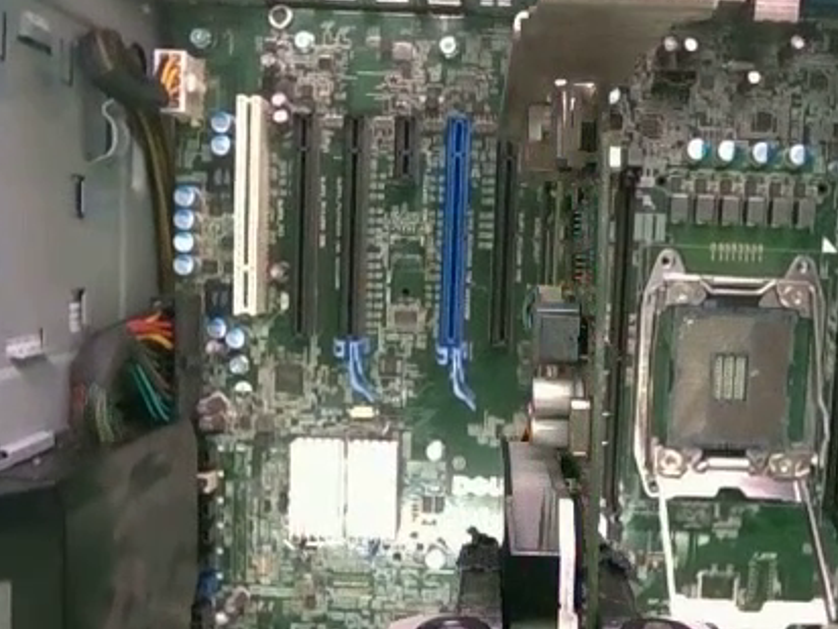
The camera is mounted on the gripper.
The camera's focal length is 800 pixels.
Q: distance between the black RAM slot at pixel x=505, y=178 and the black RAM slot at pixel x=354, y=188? The distance is about 0.060 metres.
